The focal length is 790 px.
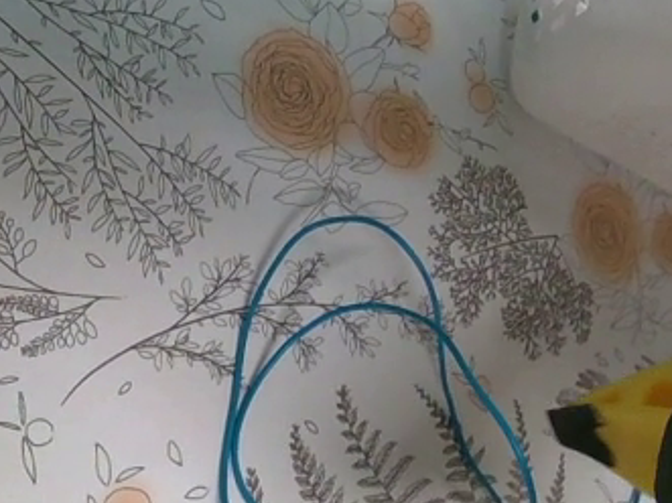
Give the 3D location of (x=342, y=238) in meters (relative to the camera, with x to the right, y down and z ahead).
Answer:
(0.001, -0.004, 0.249)

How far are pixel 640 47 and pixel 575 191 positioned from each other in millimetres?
99

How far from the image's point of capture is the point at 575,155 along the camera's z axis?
0.32 m

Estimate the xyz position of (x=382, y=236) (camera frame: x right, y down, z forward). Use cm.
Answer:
(1.4, -0.5, 25.8)

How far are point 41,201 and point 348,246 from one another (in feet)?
0.31

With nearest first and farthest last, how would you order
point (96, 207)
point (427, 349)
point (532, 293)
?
1. point (96, 207)
2. point (427, 349)
3. point (532, 293)

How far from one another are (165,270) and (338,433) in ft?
0.23

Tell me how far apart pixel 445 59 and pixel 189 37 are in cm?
10.0

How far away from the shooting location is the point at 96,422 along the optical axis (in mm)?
200

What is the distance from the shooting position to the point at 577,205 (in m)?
0.31

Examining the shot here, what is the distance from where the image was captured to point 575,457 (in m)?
0.30

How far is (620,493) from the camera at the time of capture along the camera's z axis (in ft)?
1.01

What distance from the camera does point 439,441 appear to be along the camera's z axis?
0.26 m

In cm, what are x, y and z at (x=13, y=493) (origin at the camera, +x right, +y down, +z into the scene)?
(-7.6, 5.7, 18.7)

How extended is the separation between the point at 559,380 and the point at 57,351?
0.18 metres

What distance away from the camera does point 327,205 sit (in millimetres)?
247

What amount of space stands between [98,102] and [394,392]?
0.13m

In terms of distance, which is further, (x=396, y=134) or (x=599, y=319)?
(x=599, y=319)

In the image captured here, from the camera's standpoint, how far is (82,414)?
19.8 cm

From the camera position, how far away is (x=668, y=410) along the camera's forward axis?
0.22m

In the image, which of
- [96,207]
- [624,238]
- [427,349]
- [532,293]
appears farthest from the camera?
[624,238]

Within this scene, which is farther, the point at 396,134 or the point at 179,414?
the point at 396,134

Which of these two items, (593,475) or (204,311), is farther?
(593,475)
